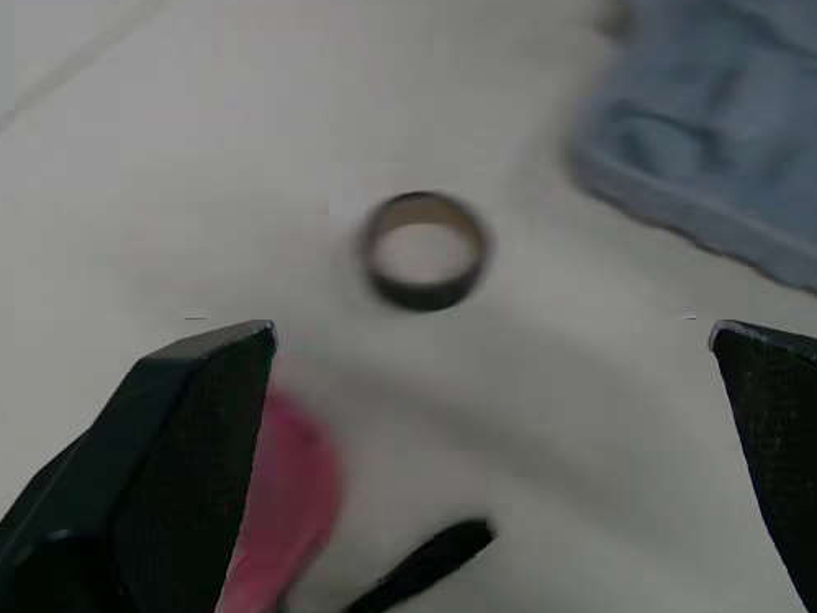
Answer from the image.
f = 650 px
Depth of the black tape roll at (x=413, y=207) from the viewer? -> Approximately 0.223m.
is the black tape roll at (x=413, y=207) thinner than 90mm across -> yes
